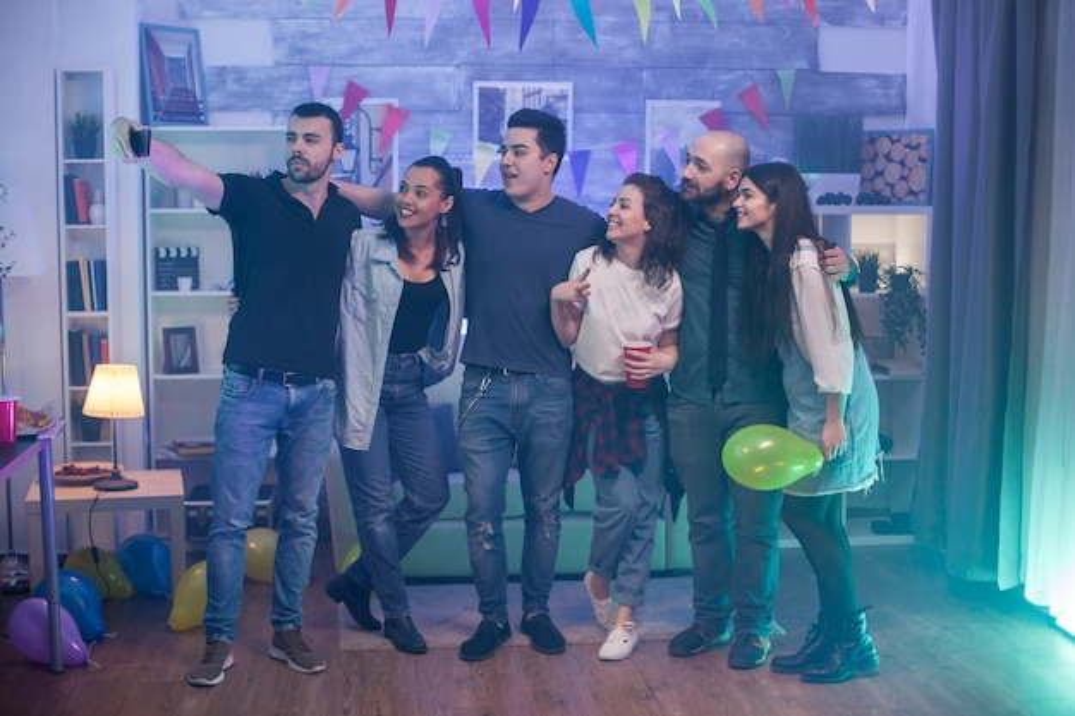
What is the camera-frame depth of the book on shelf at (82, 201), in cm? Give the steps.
Edge pixels: (80, 178), (84, 223)
Actual size across the line of sight ~ 18.2 cm
Apparent size = sqrt((84 - 80)**2 + (223 - 178)**2) = 45 px
Focal length ~ 1380 px
Depth = focal length * actual size / apparent size = 1380 * 18.2 / 45 = 558.1 cm
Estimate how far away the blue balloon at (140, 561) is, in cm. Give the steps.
Edge pixels: (144, 533), (144, 596)
Actual size across the line of sight ~ 22.3 cm
Apparent size = 596 - 533 = 63 px
Depth = focal length * actual size / apparent size = 1380 * 22.3 / 63 = 488.5 cm
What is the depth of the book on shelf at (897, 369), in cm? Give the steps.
Edge pixels: (870, 366), (922, 368)
Actual size across the line of sight ~ 21.4 cm
Apparent size = sqrt((922 - 870)**2 + (368 - 366)**2) = 52 px
Depth = focal length * actual size / apparent size = 1380 * 21.4 / 52 = 567.9 cm
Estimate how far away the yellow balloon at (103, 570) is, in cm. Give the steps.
Edge pixels: (75, 549), (132, 595)
Actual size across the line of sight ~ 25.5 cm
Apparent size = sqrt((132 - 75)**2 + (595 - 549)**2) = 73 px
Depth = focal length * actual size / apparent size = 1380 * 25.5 / 73 = 482.1 cm
